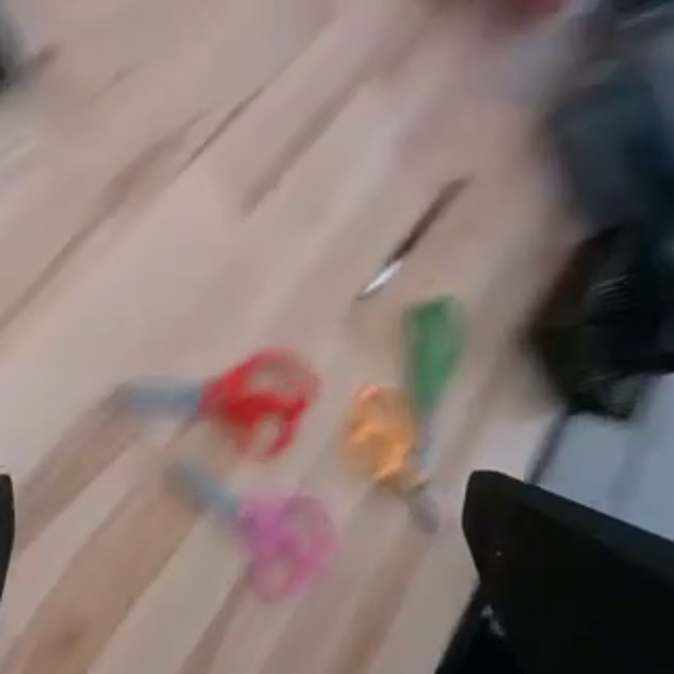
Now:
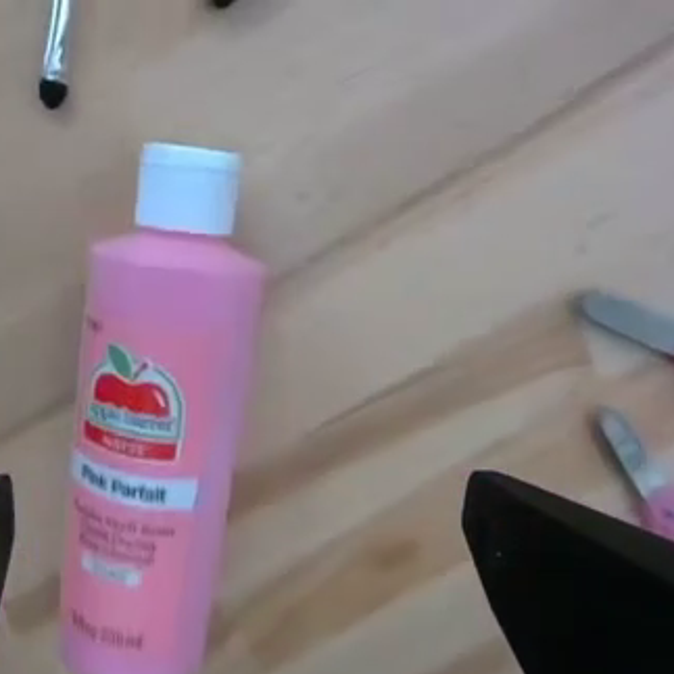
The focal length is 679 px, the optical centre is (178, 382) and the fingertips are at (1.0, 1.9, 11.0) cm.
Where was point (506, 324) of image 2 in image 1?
[73, 428]
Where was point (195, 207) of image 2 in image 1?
out of view
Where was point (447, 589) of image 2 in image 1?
[132, 632]
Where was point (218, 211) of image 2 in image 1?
out of view
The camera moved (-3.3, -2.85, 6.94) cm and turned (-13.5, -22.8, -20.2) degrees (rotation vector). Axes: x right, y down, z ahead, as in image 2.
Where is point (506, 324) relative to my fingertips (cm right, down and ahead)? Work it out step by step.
Match in image 1: (73, 428)
Lens distortion: small
Without the rotation = (73, 428) rotated by (13.5, 22.8, 20.2) degrees = (363, 276)
Shift in x = 363 - 506 = -143 px
Pixels from centre = 363 - 178 = 185 px
Depth = (focal length * move right - pixels from centre * move ahead) / shift = (679 * (-3.3) - 185 * 6.94) / (-143) = (-2240.7 - 1283.9) / (-143) = -3524.6 / (-143) = 24.6 cm
Right of the camera = (x - centre x) * depth / focal length = (506 - 178) * 24.6 / 679 = 11.9 cm
Down from the camera = (y - centre y) * depth / focal length = (324 - 382) * 24.6 / 679 = -2.1 cm
From the fingertips = (right, down, depth) - fingertips = (11.9, -2.1, 24.6) - (1.0, 1.9, 11.0) = (10.9, -4.0, 13.6) cm
Would the fingertips close on that exact spot? no
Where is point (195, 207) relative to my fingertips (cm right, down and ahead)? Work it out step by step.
Match in image 1: out of view, so can't triangulate
Estimated depth ~ 18.1 cm
Right of the camera = (x - centre x) * depth / focal length = (195 - 178) * 18.1 / 679 = 0.5 cm
Down from the camera = (y - centre y) * depth / focal length = (207 - 382) * 18.1 / 679 = -4.7 cm
From the fingertips = (right, down, depth) - fingertips = (0.5, -4.7, 18.1) - (1.0, 1.9, 11.0) = (-0.5, -6.6, 7.1) cm
Would the fingertips close on that exact spot? no
